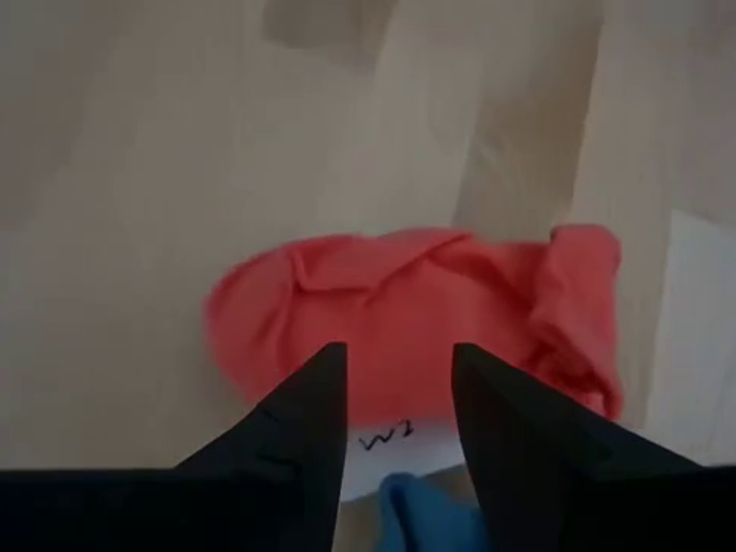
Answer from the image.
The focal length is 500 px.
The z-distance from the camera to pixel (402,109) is 0.18 m.
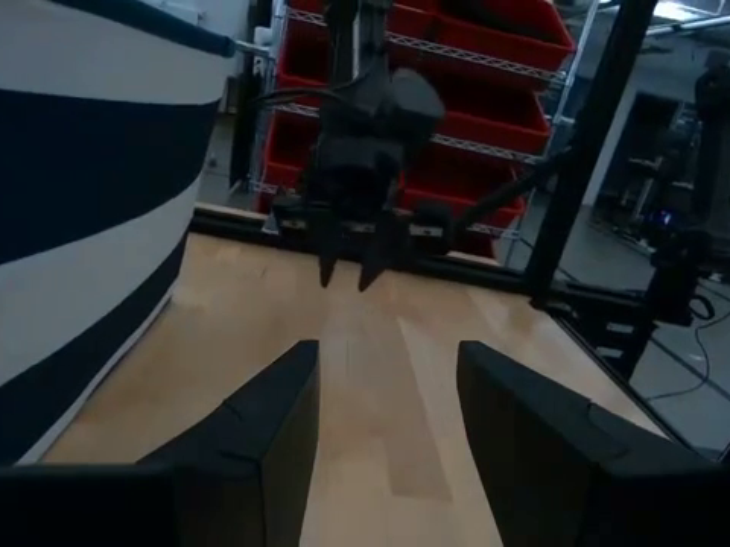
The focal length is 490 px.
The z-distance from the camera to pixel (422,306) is 0.66 m.
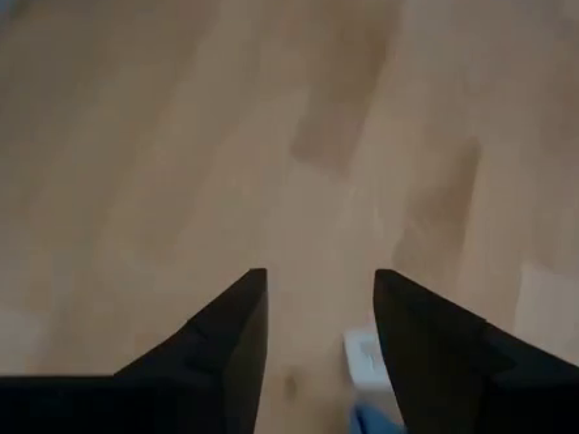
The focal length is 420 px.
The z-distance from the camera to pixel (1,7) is 0.27 m.
